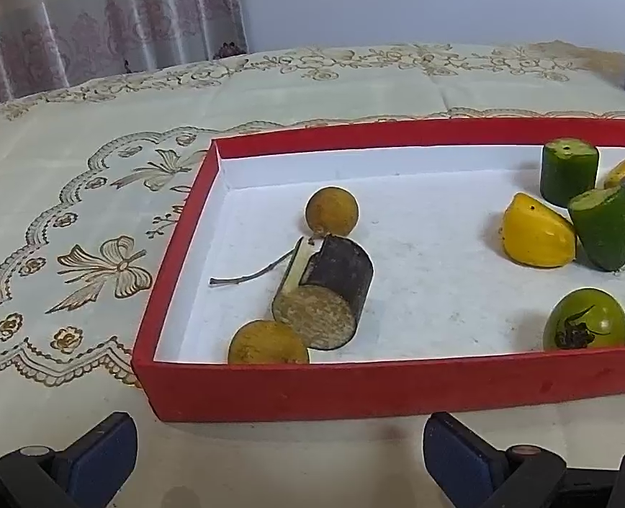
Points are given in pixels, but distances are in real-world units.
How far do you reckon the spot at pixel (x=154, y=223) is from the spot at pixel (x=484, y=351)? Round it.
Estimated: 20 cm.
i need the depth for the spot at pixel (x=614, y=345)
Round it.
The spot at pixel (x=614, y=345) sits about 17 cm away.
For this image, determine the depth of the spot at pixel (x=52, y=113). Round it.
I'd estimate 54 cm.
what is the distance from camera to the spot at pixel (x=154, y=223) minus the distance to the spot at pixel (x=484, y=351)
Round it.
About 11 cm.
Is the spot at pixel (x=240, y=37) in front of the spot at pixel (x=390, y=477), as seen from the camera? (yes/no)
no
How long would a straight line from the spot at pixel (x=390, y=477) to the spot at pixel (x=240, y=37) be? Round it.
135 cm or so.
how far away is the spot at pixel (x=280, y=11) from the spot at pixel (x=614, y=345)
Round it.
Close to 127 cm.
